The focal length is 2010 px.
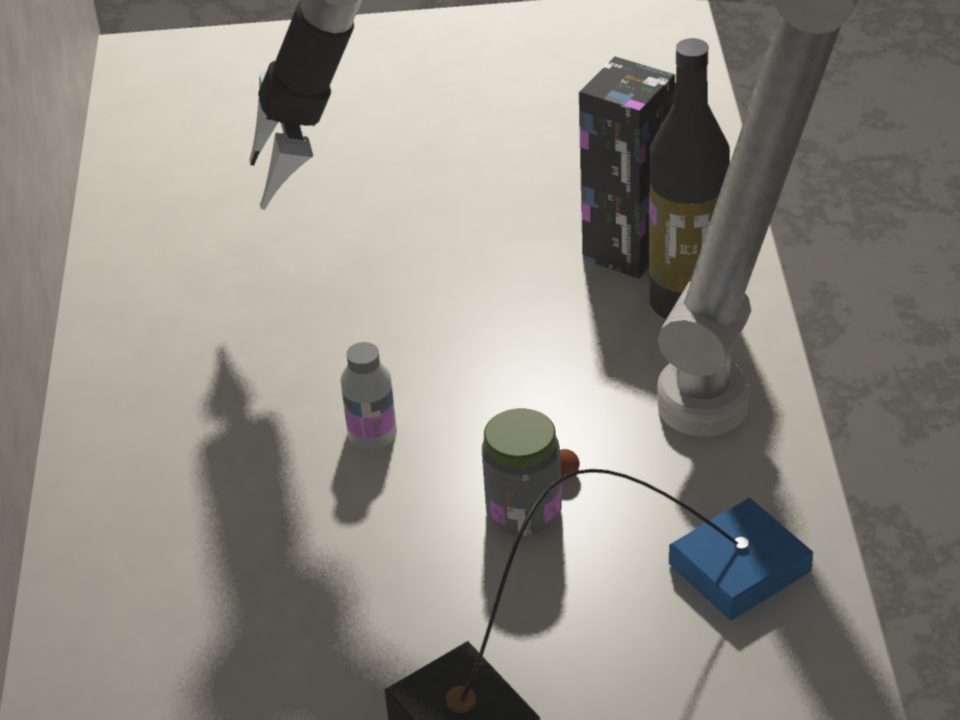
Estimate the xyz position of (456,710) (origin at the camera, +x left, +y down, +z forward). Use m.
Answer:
(0.019, 0.279, 1.597)

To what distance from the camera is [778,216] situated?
3.25m

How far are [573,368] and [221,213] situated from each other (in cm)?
46.1

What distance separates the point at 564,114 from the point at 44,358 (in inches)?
26.26

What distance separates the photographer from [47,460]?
190.3 centimetres

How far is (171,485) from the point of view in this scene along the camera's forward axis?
1.87 metres

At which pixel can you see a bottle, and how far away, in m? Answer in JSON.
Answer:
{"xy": [684, 179], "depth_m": 1.883}

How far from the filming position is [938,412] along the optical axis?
9.504 feet

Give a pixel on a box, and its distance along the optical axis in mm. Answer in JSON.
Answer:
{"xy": [620, 161], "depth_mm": 1970}

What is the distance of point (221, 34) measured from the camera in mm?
2443

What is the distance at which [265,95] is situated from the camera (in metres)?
1.89

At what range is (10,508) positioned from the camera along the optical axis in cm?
177.9

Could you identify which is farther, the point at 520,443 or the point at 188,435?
the point at 188,435

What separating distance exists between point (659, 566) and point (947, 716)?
0.89 m

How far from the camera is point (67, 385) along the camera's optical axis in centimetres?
198.1

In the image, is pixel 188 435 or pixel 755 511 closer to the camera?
pixel 755 511

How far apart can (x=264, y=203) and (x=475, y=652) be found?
542 mm

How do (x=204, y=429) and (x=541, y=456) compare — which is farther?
(x=204, y=429)

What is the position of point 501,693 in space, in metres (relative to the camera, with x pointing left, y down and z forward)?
(-0.017, 0.268, 1.611)
